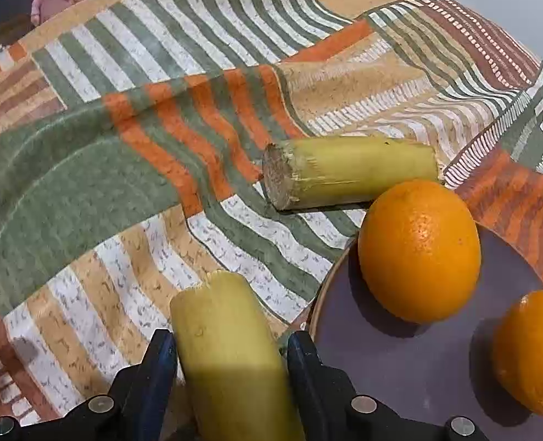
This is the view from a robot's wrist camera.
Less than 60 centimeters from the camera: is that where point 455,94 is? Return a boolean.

true

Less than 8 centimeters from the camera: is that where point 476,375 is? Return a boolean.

false

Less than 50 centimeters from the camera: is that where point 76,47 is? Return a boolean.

true

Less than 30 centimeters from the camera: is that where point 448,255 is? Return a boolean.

true

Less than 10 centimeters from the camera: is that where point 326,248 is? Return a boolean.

false

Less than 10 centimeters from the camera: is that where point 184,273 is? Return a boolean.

false

